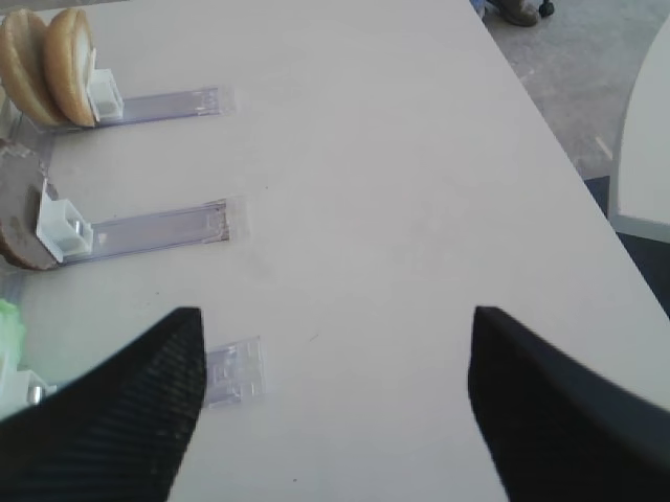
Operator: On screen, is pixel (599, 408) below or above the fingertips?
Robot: below
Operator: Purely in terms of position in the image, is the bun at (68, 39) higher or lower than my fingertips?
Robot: higher
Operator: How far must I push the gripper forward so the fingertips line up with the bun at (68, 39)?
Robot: 33.4 cm
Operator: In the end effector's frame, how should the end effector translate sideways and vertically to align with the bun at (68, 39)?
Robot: left 21.1 cm, up 6.2 cm
